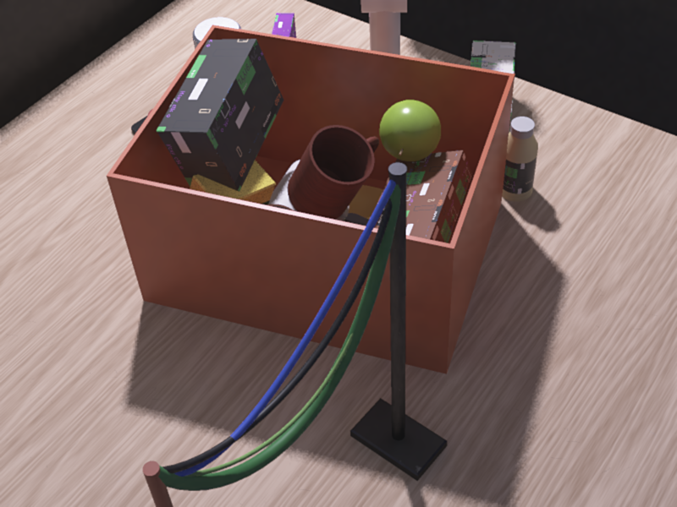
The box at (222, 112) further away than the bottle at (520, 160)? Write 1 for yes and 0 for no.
0
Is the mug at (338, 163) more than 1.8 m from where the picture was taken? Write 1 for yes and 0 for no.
0
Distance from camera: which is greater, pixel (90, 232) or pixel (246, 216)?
Pixel (90, 232)
